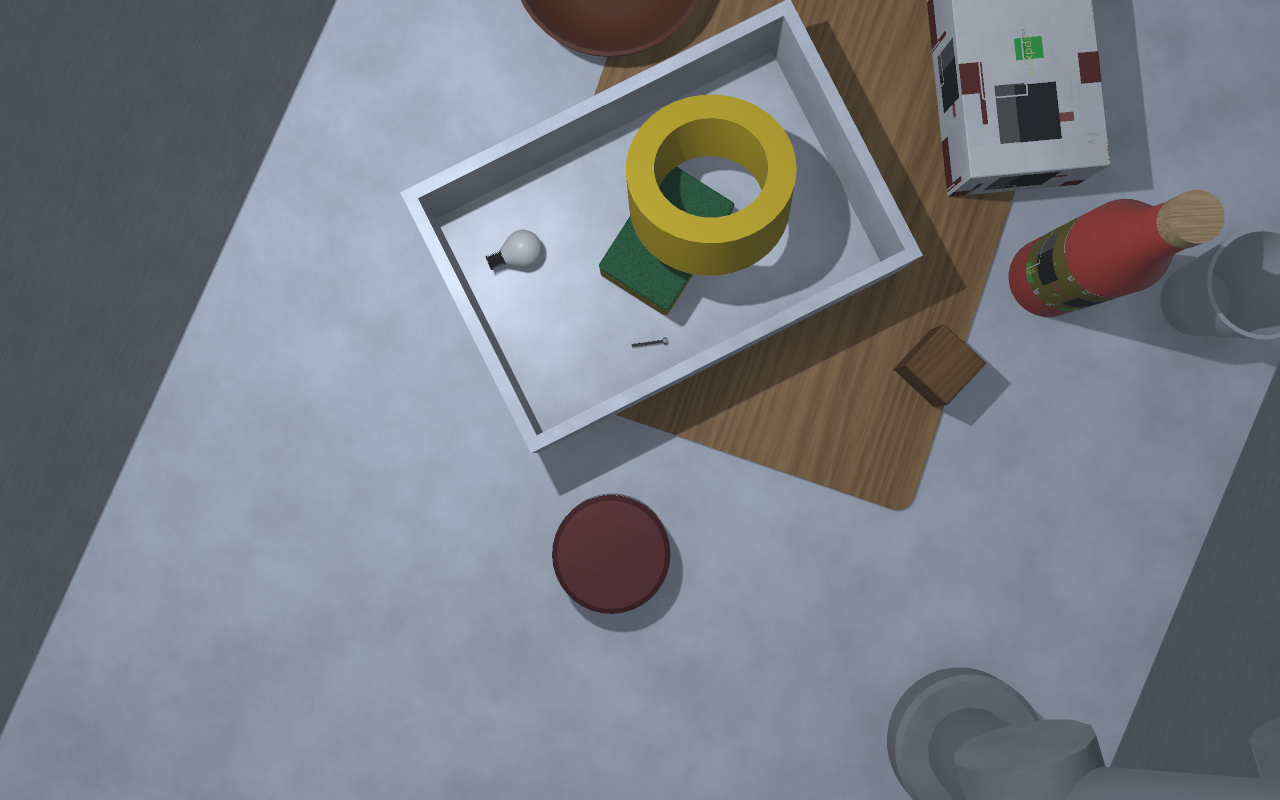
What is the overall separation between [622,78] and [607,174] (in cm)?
7.5

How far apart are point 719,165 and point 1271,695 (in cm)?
119.9

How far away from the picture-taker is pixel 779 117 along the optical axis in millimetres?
865

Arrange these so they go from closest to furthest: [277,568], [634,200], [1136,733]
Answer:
[634,200] < [277,568] < [1136,733]

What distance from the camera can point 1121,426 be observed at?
0.862m

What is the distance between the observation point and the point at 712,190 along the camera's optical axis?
82.4 centimetres

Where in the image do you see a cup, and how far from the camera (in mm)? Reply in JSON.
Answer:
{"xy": [1233, 289], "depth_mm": 856}

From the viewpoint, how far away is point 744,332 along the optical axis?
786 mm

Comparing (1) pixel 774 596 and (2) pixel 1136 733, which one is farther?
(2) pixel 1136 733

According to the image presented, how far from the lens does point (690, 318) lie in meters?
0.859

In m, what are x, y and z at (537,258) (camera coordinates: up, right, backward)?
(0.104, -0.075, -0.844)

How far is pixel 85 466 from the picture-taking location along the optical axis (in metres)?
1.563

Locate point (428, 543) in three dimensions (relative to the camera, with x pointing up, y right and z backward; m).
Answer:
(-0.107, -0.157, -0.858)

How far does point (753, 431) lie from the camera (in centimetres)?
85.9

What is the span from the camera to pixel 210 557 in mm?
857

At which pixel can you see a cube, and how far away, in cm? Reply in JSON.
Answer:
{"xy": [939, 366], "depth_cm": 82.0}

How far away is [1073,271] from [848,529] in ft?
0.808

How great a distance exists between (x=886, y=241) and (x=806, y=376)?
115mm

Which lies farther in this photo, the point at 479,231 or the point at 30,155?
the point at 30,155
